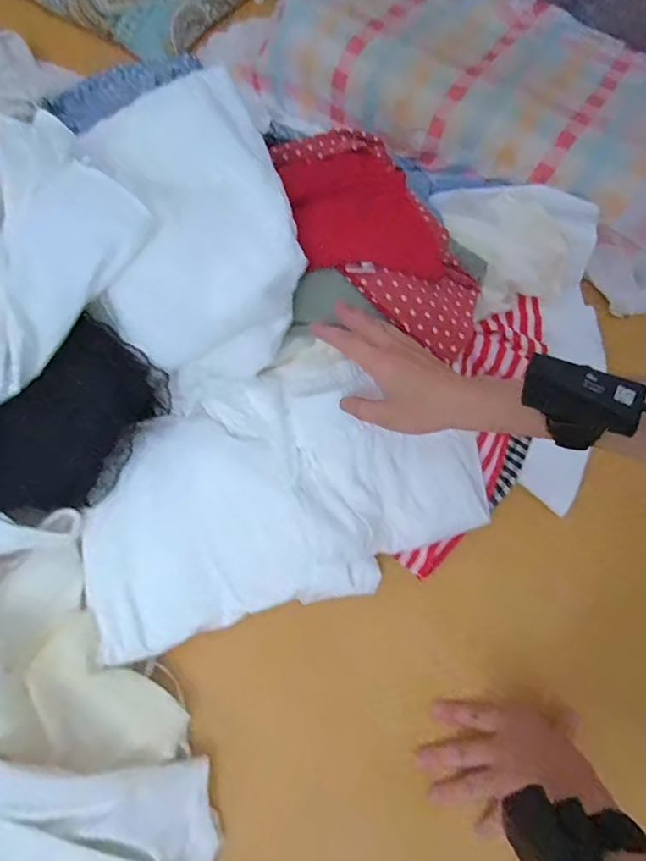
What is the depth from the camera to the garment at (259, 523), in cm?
47.8
